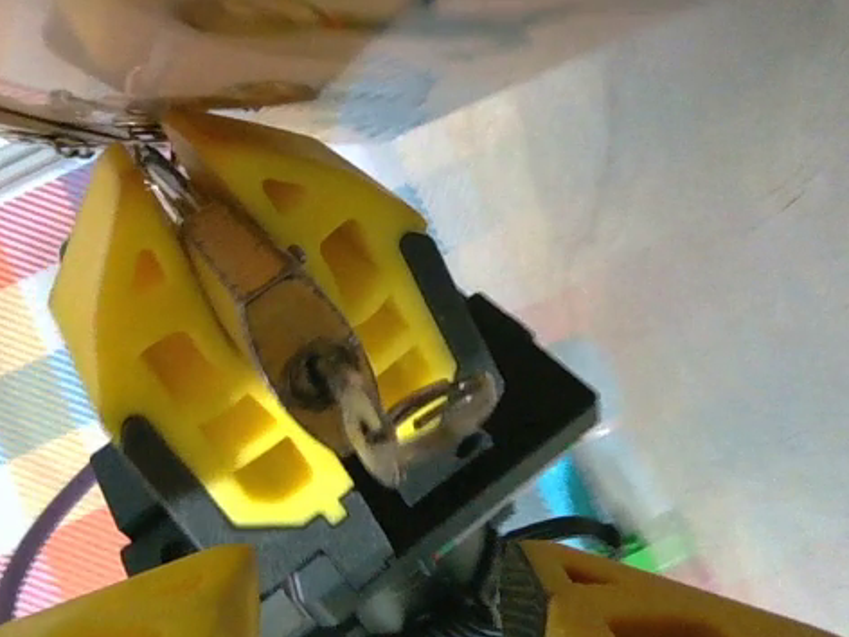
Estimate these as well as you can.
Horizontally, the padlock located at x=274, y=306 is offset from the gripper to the left.
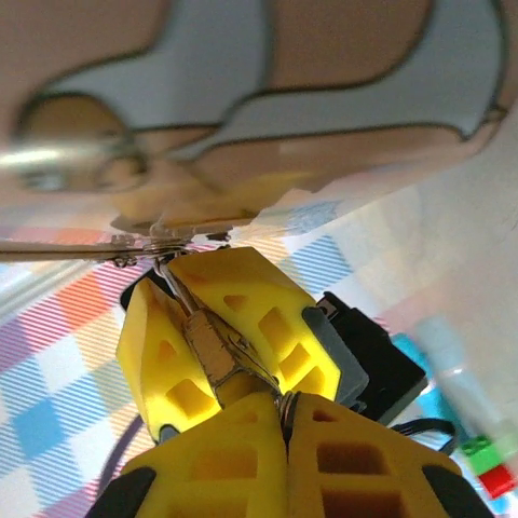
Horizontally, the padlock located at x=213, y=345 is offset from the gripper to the left.
